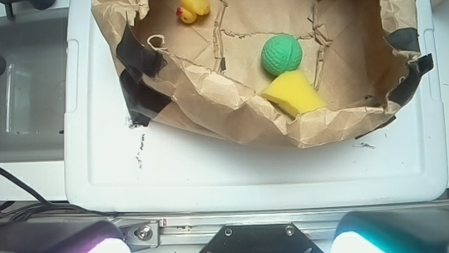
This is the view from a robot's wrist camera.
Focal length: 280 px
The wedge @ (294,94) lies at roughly 26 cm from the camera.
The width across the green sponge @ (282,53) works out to 4 cm.
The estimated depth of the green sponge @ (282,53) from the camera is 26 cm.
